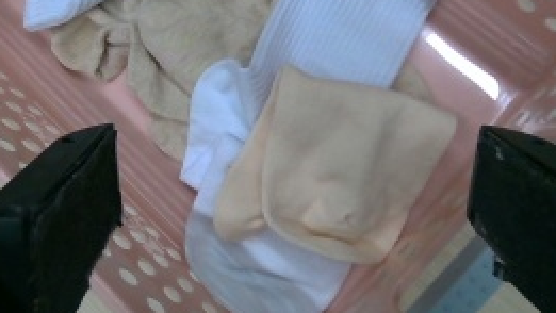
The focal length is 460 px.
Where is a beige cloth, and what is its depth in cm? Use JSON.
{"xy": [326, 177], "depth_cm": 19.7}
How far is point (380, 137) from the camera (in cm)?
19.5
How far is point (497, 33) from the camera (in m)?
0.226
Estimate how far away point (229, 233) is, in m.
0.205
